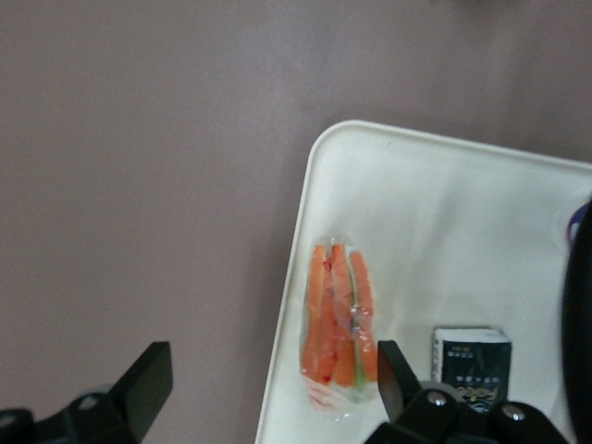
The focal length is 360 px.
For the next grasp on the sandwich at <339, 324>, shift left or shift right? Right.
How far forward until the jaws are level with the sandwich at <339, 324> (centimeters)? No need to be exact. 7 centimeters.
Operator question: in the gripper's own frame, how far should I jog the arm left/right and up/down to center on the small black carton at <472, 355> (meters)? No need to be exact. Right: 0.14 meters; down: 0.06 meters.
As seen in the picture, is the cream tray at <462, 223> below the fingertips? No.
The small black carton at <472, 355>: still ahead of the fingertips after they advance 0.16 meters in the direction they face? No.
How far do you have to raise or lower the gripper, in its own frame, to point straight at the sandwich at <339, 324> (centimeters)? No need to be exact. Down: 2 centimeters.
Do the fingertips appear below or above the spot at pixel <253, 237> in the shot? Below.
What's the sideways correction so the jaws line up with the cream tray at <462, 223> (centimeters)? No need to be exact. Right: 14 centimeters.
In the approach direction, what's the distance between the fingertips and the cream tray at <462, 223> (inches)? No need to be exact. 5 inches.
